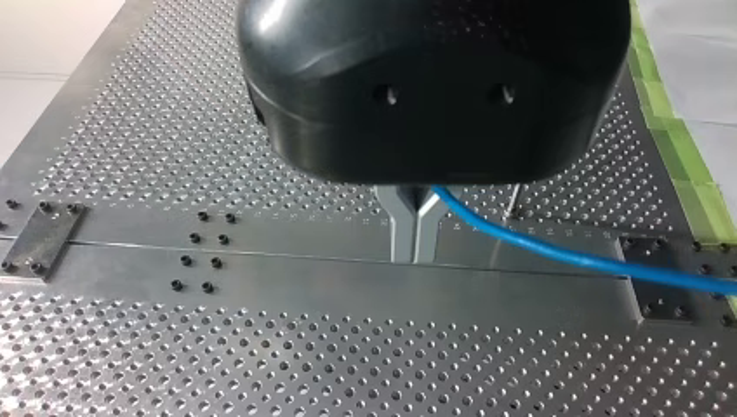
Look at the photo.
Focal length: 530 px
camera to the point at (x=171, y=353) distance pls
In cm, please. A rough figure will do. Reply in plain English.

I'd say 47 centimetres.

Depth estimate for the point at (x=717, y=317), please. In cm, please. A rough figure will do. Reply in plain English.

51 centimetres from the camera.

Find the depth of the point at (x=494, y=275). In cm, please. A rough figure will do. Reply in plain English.

It's about 53 centimetres away.

Need depth of the point at (x=197, y=200) from the camera. In cm, please. A rough figure will do. Reply in plain English.

Its depth is about 59 centimetres.

distance camera the point at (x=567, y=273)
In cm, please. A rough figure will do. Reply in plain English.

54 centimetres, roughly.

